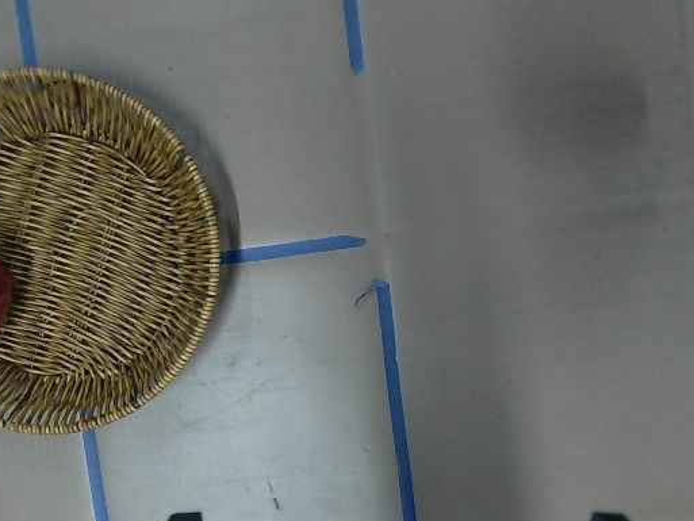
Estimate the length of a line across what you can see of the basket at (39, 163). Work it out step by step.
Physical size ≈ 24.9 cm
Edge pixels: (56, 71), (56, 433)
Apparent size = 433 − 71 = 362 px
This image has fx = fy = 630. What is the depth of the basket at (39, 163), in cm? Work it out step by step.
Depth = focal length × physical size / apparent size = 630 × 24.9 / 362 = 43.3 cm
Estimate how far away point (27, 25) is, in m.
0.453
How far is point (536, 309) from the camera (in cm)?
47.1
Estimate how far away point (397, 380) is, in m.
0.479
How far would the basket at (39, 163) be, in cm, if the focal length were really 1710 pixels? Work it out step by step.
Depth = focal length × physical size / apparent size = 1710 × 24.9 / 362 = 117.6 cm
